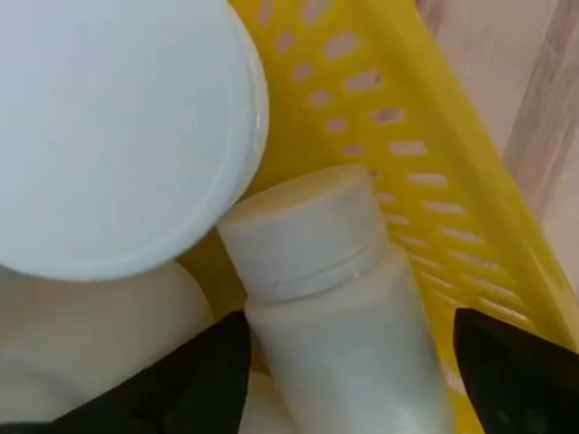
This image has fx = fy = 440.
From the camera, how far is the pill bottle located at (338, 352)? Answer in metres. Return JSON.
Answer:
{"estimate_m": 0.085}
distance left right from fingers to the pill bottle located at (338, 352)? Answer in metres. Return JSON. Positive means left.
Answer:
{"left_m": 0.004}
